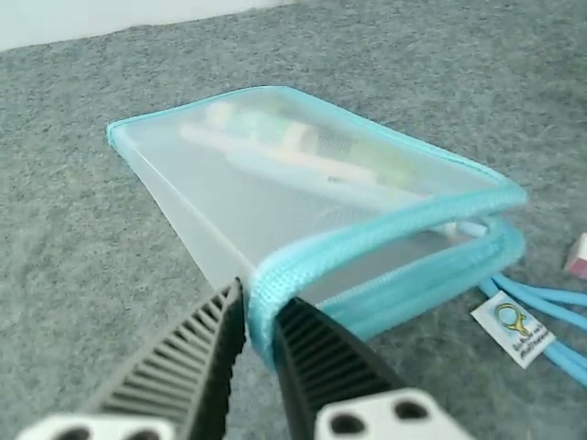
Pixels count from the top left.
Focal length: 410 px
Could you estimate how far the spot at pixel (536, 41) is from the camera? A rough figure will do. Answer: 29cm
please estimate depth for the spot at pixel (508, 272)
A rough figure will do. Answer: 19cm
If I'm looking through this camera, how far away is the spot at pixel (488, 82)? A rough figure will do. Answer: 27cm
